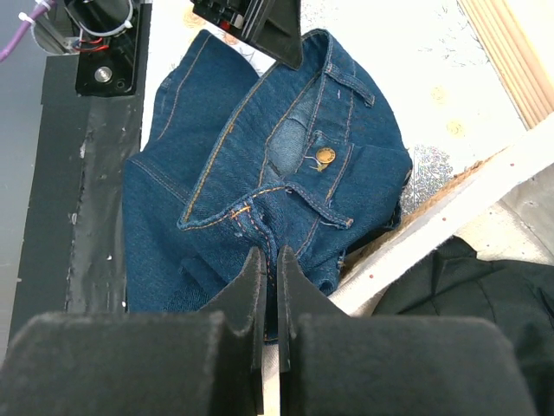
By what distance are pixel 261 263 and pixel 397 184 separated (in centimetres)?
18.4

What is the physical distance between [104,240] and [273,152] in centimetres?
21.2

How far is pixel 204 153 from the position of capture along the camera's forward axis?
316 millimetres

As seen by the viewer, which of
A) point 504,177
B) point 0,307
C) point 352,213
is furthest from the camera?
point 0,307

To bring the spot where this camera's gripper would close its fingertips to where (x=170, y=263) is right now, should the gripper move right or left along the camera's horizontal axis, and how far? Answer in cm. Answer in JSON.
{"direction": "left", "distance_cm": 7.7}

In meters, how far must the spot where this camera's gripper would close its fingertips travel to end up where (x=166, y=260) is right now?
0.132

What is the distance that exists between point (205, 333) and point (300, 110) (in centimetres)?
29.2

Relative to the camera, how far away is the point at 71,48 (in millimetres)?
412

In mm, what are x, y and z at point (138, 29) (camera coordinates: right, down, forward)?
(-169, -223, 412)

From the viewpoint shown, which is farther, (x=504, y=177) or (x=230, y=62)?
(x=230, y=62)

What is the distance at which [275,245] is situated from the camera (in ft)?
0.456

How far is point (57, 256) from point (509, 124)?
0.509 m

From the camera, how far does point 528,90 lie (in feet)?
1.142

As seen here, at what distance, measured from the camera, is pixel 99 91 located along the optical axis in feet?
1.291

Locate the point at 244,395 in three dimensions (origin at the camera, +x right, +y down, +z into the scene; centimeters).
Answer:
(-0.6, 3.3, 6.1)

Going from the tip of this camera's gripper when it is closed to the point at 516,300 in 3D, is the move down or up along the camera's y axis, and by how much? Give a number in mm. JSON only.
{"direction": "down", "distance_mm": 54}

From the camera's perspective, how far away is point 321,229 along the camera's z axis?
9.34 inches

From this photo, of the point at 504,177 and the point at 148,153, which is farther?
the point at 148,153

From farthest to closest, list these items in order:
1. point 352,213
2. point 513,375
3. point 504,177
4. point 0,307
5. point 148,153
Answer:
point 0,307, point 148,153, point 352,213, point 504,177, point 513,375

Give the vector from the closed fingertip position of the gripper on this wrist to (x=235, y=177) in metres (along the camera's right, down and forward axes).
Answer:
(-0.027, -0.043, 0.089)

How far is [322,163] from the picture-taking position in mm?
286

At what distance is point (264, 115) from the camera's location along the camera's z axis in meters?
0.291

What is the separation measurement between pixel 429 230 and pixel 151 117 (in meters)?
0.333

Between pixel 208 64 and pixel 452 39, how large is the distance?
283mm

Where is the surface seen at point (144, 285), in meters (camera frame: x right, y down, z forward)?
(-0.096, 0.054, 0.247)

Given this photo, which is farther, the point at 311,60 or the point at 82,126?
the point at 82,126

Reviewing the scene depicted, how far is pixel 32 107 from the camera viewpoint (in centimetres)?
39.8
